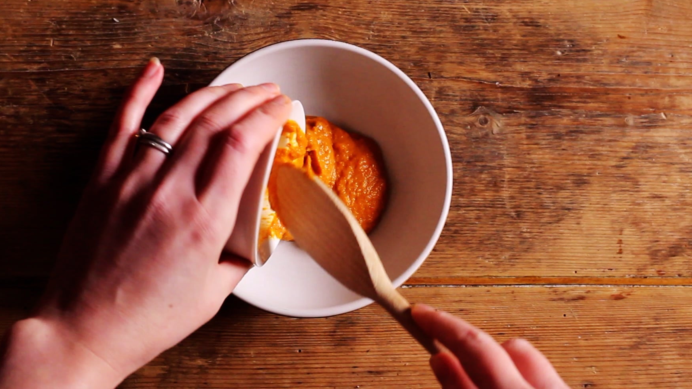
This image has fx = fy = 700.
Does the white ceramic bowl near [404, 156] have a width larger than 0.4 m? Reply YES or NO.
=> NO
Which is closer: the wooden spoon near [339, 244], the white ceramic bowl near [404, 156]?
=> The wooden spoon
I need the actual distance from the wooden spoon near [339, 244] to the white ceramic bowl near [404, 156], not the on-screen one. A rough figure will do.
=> 11 cm
